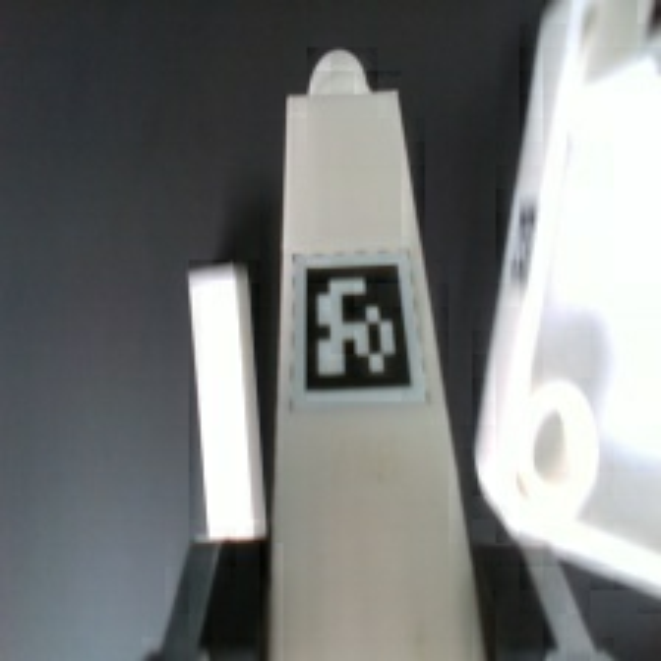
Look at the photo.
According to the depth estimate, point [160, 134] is two hundred thirty-three millimetres from the camera.
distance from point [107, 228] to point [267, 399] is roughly ninety-three millimetres
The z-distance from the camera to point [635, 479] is two hundred thirty-five millimetres.
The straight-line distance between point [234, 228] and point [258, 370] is forty-two millimetres.
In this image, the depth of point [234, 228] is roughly two hundred thirty-four millimetres.
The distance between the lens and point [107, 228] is two hundred thirty-four millimetres.
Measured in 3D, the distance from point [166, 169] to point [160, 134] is ten millimetres.
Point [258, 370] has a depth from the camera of two hundred thirty-seven millimetres.
